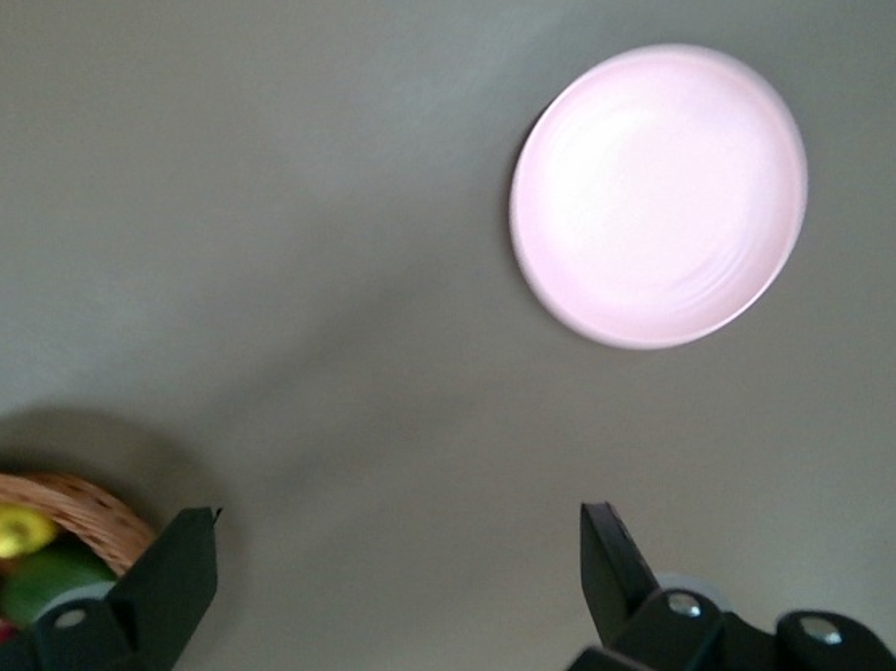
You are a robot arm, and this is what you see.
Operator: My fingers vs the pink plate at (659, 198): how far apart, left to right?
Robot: 16.6cm to the right.
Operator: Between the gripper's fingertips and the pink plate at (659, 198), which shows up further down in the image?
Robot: The gripper's fingertips.
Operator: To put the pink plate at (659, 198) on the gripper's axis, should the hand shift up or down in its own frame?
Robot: Up.
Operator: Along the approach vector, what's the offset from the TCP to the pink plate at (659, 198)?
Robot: 27.8cm.
